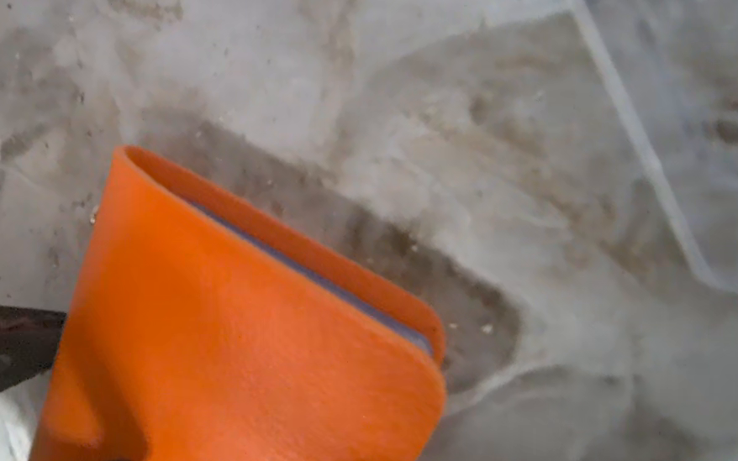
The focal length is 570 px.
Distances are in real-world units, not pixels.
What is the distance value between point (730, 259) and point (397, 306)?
4.7cm

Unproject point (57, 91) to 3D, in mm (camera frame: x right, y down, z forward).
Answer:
(-69, -29, 117)

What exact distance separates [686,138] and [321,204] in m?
0.06

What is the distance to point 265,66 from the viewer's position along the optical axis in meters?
0.10

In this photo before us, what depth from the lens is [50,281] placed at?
0.404ft

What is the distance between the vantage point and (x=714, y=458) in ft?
0.30

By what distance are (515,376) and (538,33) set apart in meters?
0.05

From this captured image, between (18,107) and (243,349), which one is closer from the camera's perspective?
(243,349)

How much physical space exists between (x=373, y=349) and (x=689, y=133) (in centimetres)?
5.2

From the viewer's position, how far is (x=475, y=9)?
9.5 cm

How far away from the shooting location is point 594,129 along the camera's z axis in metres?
0.09

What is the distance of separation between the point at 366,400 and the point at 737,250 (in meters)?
0.06

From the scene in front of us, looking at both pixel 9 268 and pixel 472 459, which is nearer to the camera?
pixel 472 459

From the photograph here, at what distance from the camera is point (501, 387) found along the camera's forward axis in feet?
0.32

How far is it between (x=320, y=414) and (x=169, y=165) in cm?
5.4

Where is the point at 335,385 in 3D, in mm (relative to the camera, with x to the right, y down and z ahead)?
(-6, 23, 89)

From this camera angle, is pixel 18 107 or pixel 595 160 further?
pixel 18 107

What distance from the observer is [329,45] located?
0.10m

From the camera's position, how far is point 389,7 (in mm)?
98

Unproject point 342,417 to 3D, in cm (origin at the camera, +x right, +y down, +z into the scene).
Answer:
(-0.5, 2.8, 8.9)

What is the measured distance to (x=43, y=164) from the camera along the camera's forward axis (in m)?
0.12
